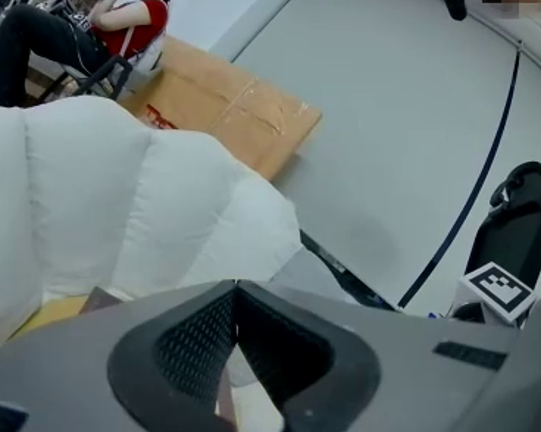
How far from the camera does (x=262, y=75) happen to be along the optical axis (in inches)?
46.63

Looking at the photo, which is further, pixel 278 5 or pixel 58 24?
pixel 278 5

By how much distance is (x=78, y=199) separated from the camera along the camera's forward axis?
9.33 inches

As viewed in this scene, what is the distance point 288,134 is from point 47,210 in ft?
2.893

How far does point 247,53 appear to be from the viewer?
1.207m

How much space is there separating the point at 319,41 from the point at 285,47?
0.718 ft

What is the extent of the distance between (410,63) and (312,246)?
1183 mm

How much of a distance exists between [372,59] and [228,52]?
900 mm

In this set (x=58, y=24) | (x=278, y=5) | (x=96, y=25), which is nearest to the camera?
(x=58, y=24)

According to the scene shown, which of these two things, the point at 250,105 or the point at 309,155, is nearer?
the point at 250,105

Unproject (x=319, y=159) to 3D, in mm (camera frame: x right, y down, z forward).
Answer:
(259, -286, 1113)

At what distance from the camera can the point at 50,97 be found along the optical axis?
0.786 m

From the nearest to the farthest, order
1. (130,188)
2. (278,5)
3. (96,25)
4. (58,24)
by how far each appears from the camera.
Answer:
(130,188), (58,24), (96,25), (278,5)

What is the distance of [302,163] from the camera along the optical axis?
1.131 meters

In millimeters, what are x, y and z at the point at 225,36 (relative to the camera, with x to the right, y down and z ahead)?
(-244, -1093, 1051)

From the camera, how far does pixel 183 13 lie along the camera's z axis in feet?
3.584

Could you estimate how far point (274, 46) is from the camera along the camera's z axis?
3.848ft

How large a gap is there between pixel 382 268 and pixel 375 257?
62 millimetres

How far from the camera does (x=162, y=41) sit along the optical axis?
833 mm

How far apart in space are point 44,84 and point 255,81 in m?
1.276

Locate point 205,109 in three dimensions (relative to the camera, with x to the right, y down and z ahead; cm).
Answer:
(-32.2, -53.4, 98.8)

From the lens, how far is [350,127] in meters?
1.084

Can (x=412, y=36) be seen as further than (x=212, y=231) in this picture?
Yes
